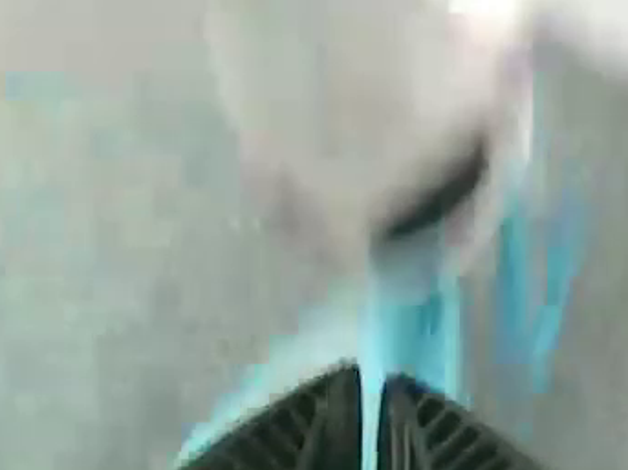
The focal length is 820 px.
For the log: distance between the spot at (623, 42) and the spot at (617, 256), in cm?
13.1 cm
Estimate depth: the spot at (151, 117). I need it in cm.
38.5 cm
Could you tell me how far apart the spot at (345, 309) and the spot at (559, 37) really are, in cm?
21.6 cm
